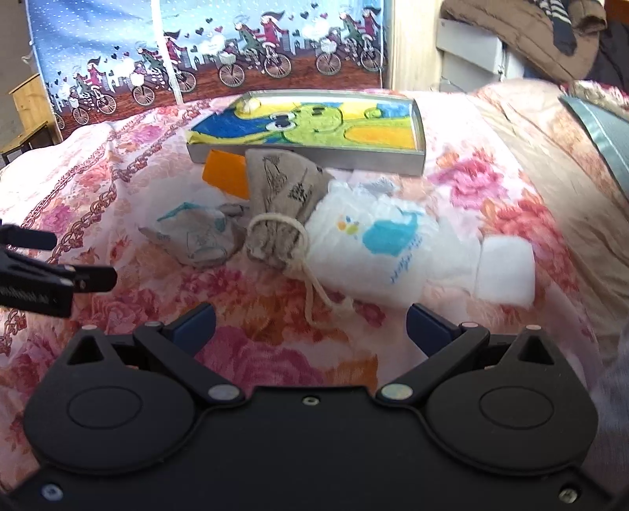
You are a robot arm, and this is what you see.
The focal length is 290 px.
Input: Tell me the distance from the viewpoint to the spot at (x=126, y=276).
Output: 282 mm
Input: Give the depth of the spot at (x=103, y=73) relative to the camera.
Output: 725 mm
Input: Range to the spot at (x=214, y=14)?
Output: 718 mm
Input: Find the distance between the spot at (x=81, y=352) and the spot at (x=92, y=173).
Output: 610 mm
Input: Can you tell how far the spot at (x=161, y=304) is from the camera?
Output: 256 mm
